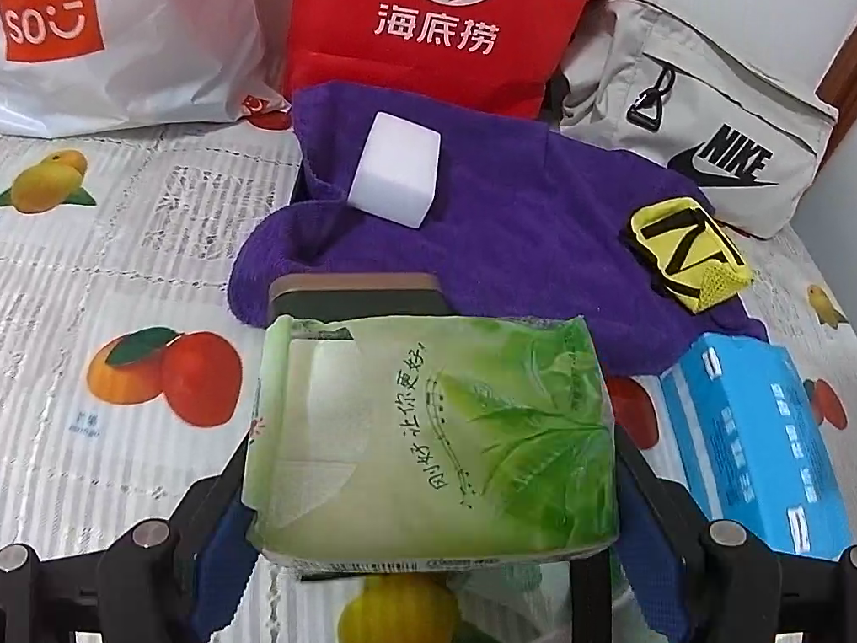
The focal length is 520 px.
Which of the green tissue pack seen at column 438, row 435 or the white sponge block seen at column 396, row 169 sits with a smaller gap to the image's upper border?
the white sponge block
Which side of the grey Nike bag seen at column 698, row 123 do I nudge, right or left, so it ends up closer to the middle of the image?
right
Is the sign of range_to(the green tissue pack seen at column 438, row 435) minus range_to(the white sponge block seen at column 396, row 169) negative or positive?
negative
